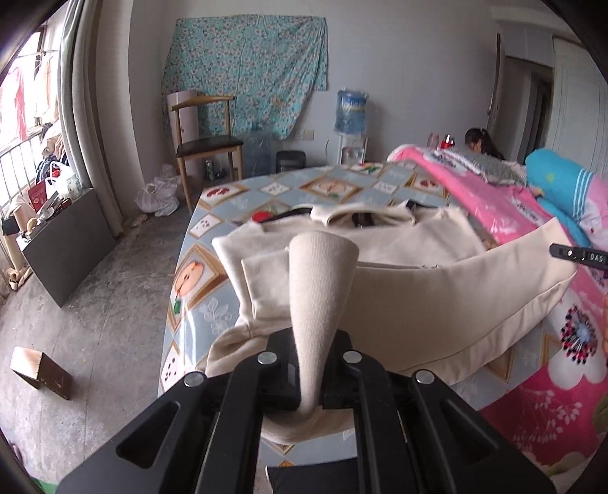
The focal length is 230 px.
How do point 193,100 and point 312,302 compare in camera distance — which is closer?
point 312,302

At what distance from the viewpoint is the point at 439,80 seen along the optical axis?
1.512m

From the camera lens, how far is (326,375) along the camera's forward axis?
75 millimetres

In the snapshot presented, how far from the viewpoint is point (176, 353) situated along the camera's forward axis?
0.801 ft

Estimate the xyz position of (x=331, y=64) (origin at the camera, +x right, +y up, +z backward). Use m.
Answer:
(0.232, 1.581, -1.435)

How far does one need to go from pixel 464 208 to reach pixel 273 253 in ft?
1.648

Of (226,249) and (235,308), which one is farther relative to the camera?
(226,249)

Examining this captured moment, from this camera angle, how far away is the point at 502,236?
1.374 feet

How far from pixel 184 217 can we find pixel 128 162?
1.938ft

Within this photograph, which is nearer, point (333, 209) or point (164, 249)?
point (333, 209)

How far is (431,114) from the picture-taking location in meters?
1.772

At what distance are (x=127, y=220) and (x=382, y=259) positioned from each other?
1.665 metres

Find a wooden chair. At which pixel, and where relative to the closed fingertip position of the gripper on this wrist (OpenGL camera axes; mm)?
[205,148], offset (-559, 642, -1011)

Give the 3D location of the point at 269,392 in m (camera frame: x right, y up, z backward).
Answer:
(-0.011, -0.046, -0.069)

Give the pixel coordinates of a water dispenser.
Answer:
[351, 121]

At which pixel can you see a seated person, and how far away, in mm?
(480, 143), 1258 mm

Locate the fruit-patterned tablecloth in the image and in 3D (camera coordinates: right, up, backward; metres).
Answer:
(212,266), at (-0.141, -0.017, -0.343)

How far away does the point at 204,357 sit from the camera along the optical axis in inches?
9.15

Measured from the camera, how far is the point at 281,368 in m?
0.079

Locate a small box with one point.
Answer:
[40,372]

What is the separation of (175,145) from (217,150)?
23.82 inches

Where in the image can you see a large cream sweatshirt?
(399, 274)

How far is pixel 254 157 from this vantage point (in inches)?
66.78
